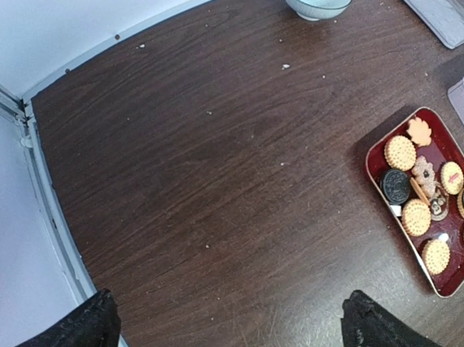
The flower-shaped cookie at (x=418, y=131) is, relative to the gripper in this image, on the right.
Toward the tray at (x=444, y=149), the flower-shaped cookie at (x=418, y=131) needs a camera-frame move of 5.5 centimetres right, 2.4 centimetres down and 0.4 centimetres forward.
